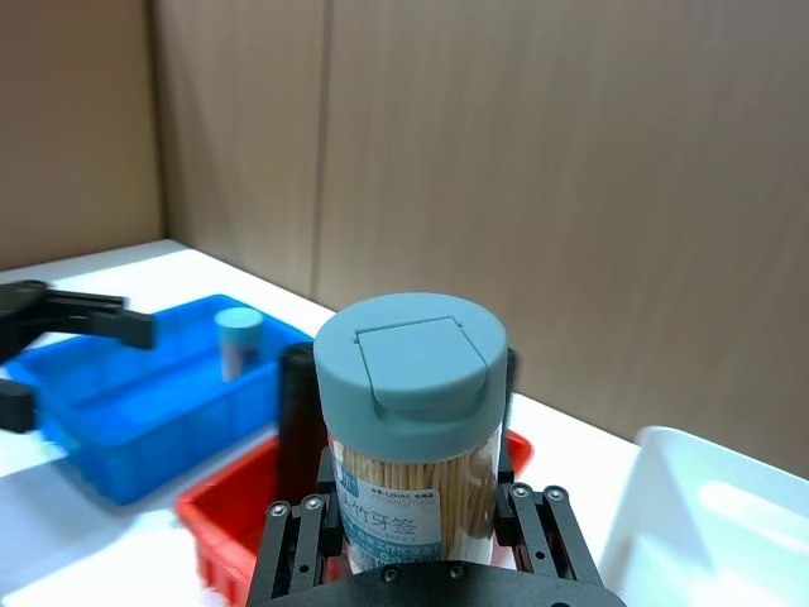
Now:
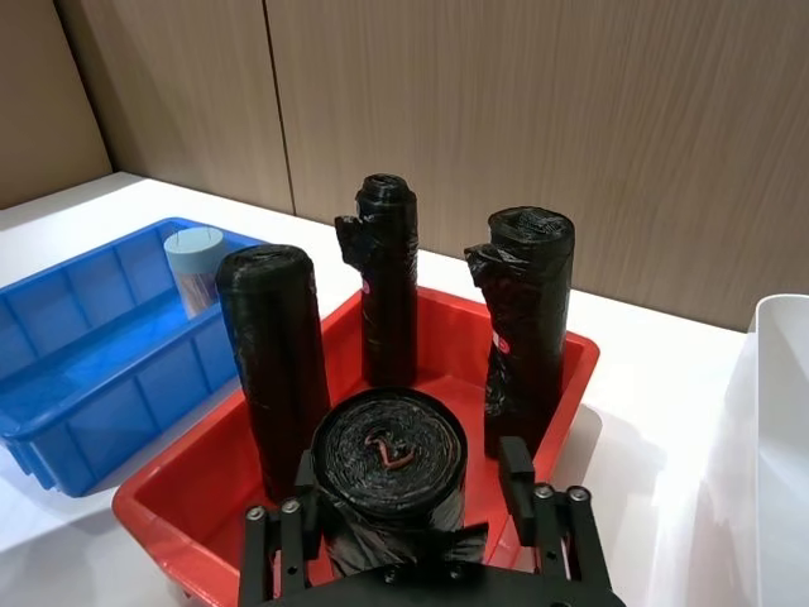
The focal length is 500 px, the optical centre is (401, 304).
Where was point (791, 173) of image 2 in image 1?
[694, 337]
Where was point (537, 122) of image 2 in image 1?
[516, 266]
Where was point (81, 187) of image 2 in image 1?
[135, 247]
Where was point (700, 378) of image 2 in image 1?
[618, 485]
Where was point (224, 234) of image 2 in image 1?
[263, 317]
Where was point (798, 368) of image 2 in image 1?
[674, 483]
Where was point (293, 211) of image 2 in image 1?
[310, 297]
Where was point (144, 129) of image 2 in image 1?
[200, 209]
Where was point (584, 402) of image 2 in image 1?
hidden
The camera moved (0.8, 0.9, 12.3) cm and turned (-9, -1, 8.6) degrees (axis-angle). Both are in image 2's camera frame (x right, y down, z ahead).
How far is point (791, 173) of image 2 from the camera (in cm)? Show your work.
Same point in image 1: (694, 337)
Lens distortion: small
Corrected for the turn = (694, 337) rotated by (9, 1, -8.6) degrees = (704, 213)
Shift in x = 704 − 791 = -87 px
Pixels from centre = 704 − 401 = 303 px
Depth = (focal length × move right − pixels from centre × move ahead) / shift = (500 × 0.8 − 303 × 12.3) / (-87) = (400 − 3726.9) / (-87) = -3326.9 / (-87) = 38.2 cm
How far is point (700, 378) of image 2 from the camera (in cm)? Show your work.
Same point in image 1: (618, 485)
Lens distortion: small
Corrected for the turn = (618, 485) rotated by (9, 1, -8.6) degrees = (638, 368)
Shift in x = 638 − 700 = -62 px
Pixels from centre = 638 − 401 = 237 px
Depth = (focal length × move right − pixels from centre × move ahead) / shift = (500 × 0.8 − 237 × 12.3) / (-62) = (400 − 2915.1) / (-62) = -2515.1 / (-62) = 40.6 cm
